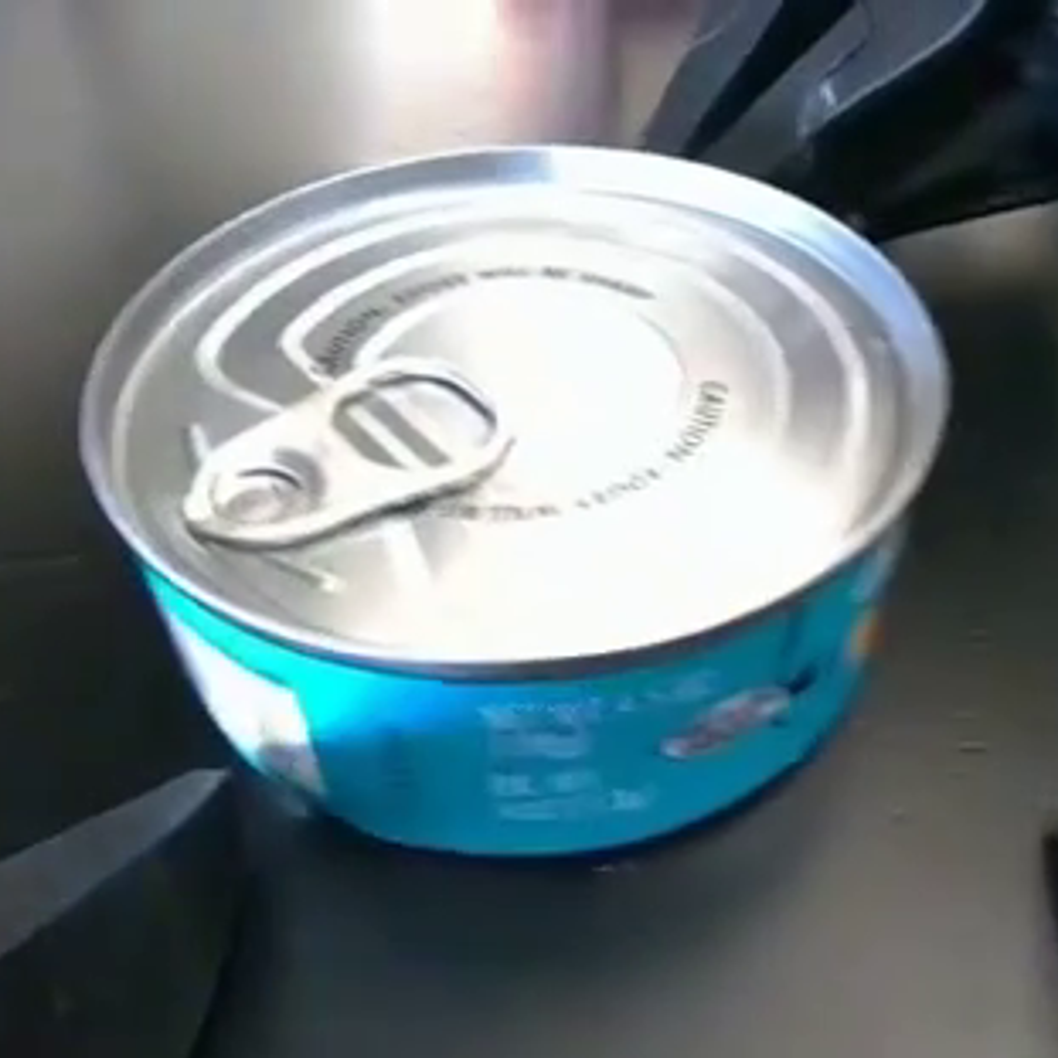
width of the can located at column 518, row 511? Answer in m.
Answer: 0.072 metres
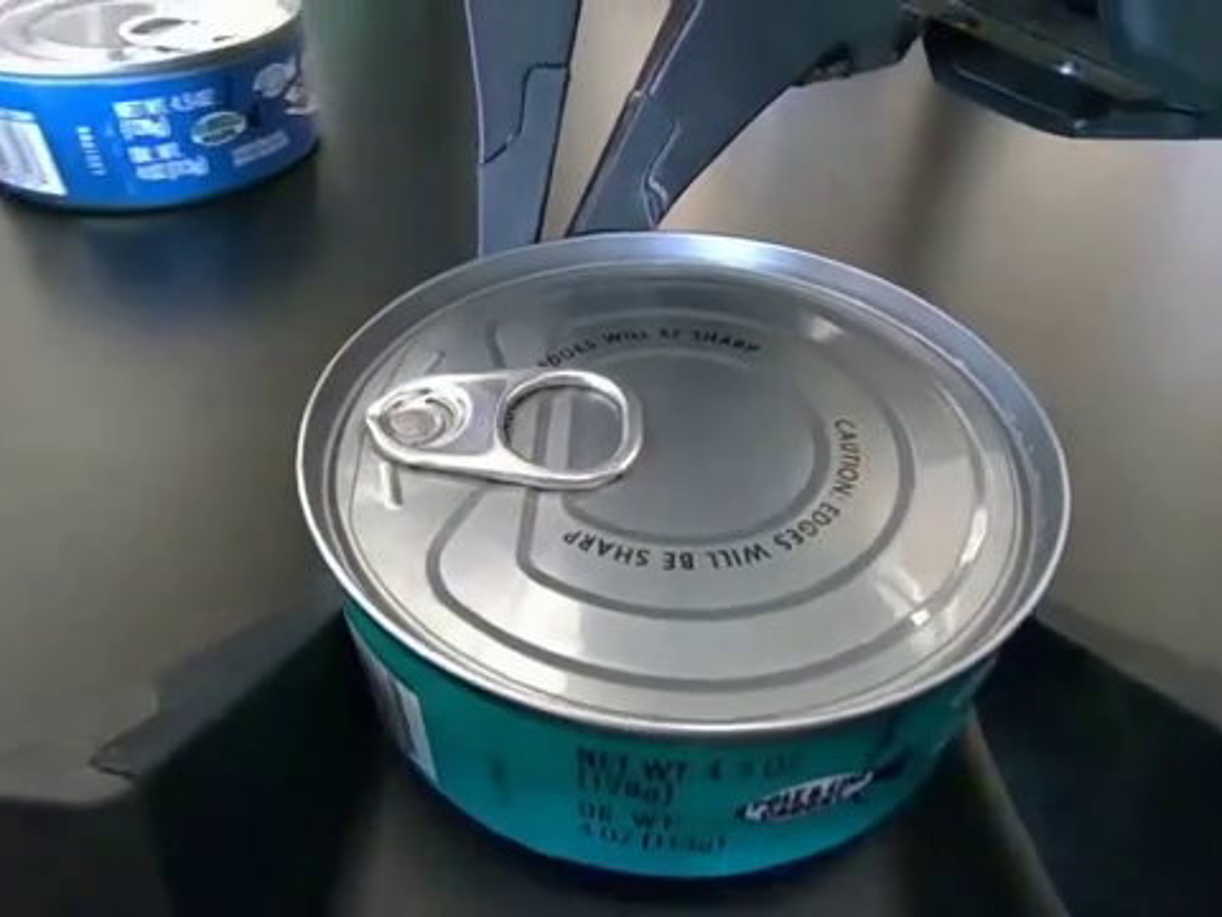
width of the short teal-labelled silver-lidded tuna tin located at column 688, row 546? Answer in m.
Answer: 0.078 metres
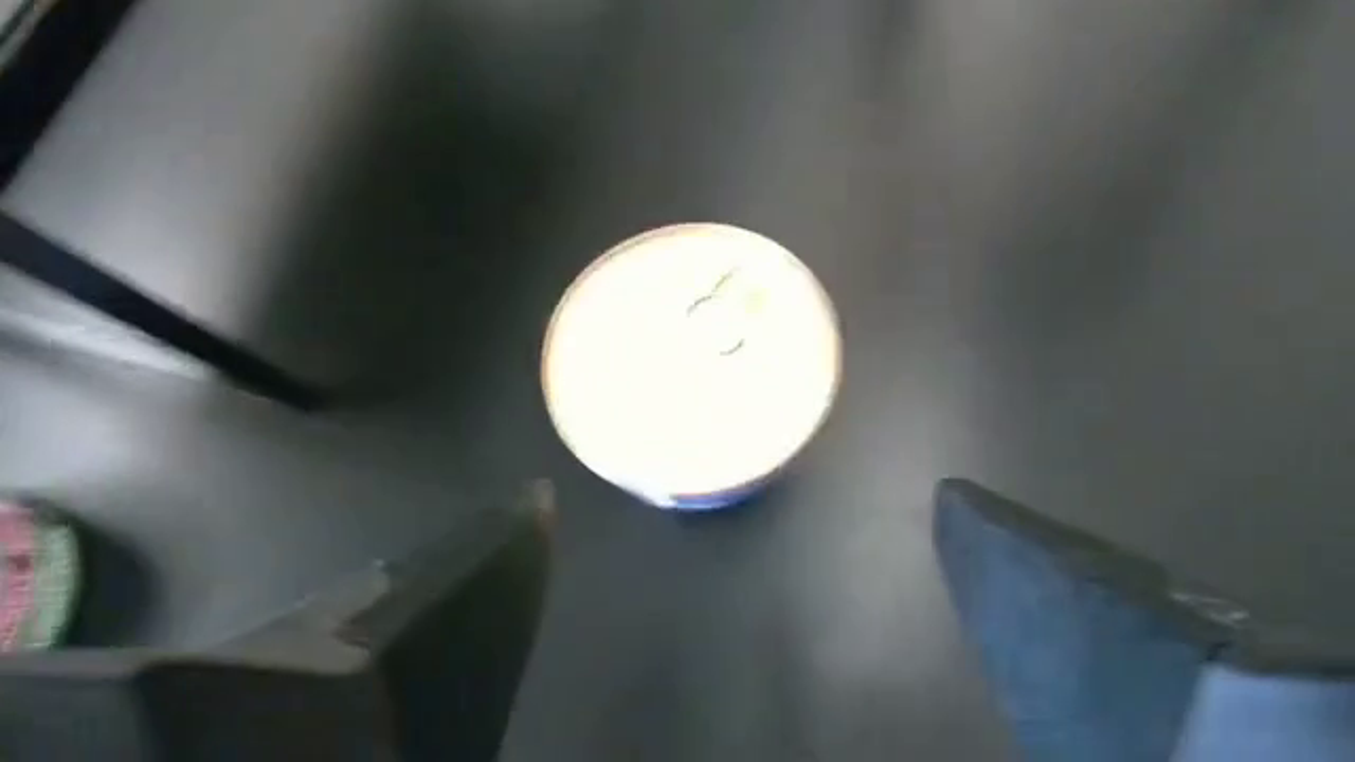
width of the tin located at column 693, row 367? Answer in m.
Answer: 0.089 metres
